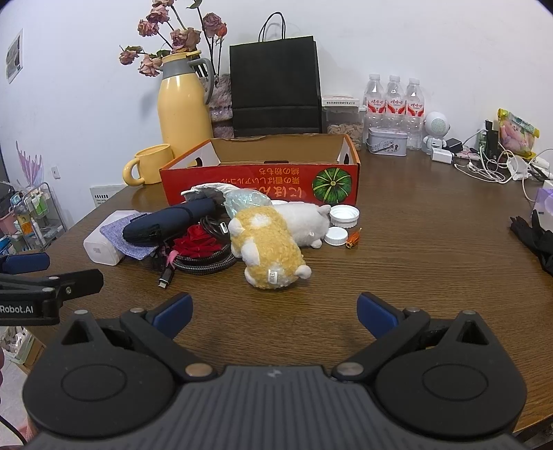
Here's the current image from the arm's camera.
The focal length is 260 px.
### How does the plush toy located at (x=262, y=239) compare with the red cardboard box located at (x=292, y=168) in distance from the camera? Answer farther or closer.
Closer

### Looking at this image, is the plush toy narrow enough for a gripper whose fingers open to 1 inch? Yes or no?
No

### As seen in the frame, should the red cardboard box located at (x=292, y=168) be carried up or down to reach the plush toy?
Down

